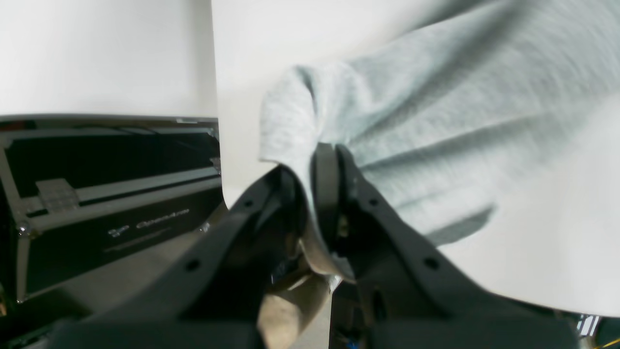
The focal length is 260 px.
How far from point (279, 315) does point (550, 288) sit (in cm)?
59.9

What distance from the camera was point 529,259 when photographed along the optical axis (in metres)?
0.20

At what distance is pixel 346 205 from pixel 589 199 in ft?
0.65

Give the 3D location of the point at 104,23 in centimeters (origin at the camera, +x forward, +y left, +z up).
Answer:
(35.9, 29.2, 21.3)

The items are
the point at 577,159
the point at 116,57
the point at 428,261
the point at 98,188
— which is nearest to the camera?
the point at 428,261

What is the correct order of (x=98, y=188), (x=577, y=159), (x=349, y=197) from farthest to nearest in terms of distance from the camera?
(x=98, y=188)
(x=577, y=159)
(x=349, y=197)

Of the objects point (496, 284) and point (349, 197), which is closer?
point (349, 197)

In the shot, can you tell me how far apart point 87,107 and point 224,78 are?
23.5cm

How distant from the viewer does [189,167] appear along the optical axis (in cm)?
107.1

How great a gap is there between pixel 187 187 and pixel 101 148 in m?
0.30

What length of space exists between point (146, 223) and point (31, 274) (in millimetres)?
344

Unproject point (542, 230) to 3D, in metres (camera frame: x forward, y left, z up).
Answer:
(0.193, -0.168, -0.039)

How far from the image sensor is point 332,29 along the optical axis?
0.789ft

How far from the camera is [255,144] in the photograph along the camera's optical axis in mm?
302

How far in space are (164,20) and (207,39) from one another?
0.08 meters

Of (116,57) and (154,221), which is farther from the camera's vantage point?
(154,221)

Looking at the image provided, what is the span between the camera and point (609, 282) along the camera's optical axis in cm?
18.2

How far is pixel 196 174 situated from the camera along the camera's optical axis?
1.08m

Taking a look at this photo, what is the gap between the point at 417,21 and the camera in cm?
20.6

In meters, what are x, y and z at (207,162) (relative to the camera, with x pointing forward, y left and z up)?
(1.141, 0.467, 0.066)

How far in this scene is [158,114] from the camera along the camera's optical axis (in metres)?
0.46

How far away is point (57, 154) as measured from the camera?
2.564 feet

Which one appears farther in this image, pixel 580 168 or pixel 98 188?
pixel 98 188
